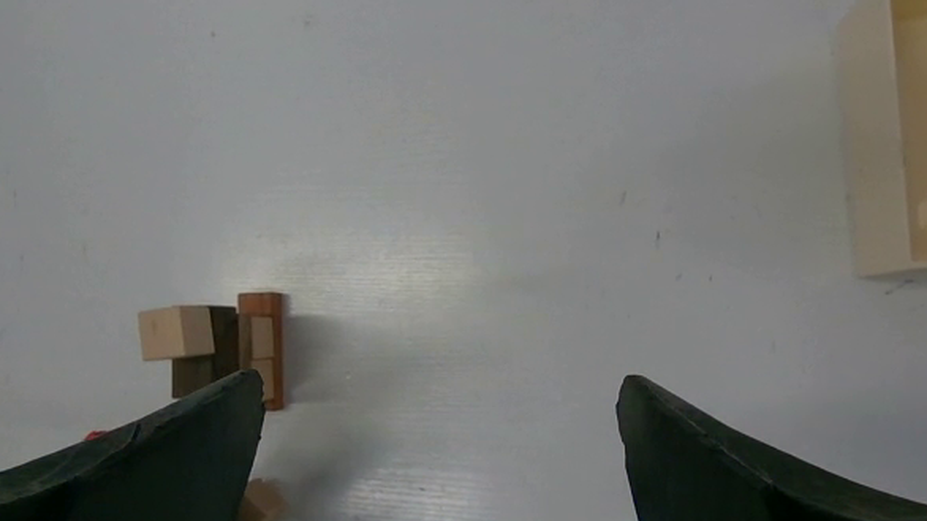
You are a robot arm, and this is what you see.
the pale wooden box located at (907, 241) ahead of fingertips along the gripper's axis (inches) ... 6.4
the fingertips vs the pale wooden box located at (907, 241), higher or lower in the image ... lower
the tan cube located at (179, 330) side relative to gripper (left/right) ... left
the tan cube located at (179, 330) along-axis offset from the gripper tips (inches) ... 5.5
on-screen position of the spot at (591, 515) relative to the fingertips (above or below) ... below
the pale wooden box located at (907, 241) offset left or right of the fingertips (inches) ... 9.6 right
